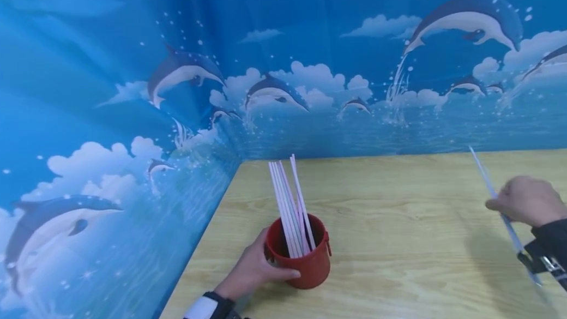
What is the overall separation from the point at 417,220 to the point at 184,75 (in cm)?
58.5

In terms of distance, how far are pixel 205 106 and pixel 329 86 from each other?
0.966ft

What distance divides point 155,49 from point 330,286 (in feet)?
1.835

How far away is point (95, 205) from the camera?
0.423 meters

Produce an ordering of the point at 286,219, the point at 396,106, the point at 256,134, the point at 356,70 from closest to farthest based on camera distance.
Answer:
the point at 286,219 < the point at 356,70 < the point at 396,106 < the point at 256,134

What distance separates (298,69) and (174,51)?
24.6cm

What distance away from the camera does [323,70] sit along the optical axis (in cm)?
52.4

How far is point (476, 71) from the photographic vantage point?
47.8 centimetres

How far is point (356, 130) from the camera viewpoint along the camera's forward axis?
647 mm

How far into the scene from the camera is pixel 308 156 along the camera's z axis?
757 mm

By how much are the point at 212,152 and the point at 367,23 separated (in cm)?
48.3

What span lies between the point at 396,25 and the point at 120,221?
600mm

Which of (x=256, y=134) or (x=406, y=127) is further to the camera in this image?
(x=256, y=134)

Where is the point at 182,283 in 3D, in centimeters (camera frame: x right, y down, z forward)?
(-19.0, 25.9, 52.1)

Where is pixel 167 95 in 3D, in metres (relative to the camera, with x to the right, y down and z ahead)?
(-0.237, -0.145, 0.536)

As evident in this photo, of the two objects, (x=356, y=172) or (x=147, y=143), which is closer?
(x=147, y=143)

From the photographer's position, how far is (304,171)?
719 mm

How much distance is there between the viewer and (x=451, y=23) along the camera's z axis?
0.421 m

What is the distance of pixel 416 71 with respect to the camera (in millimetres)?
491

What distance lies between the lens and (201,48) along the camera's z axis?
543mm

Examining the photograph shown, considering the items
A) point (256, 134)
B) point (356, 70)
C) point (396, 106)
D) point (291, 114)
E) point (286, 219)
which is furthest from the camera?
point (256, 134)

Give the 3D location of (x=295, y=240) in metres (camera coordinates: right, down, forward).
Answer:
(0.021, 0.155, 0.458)
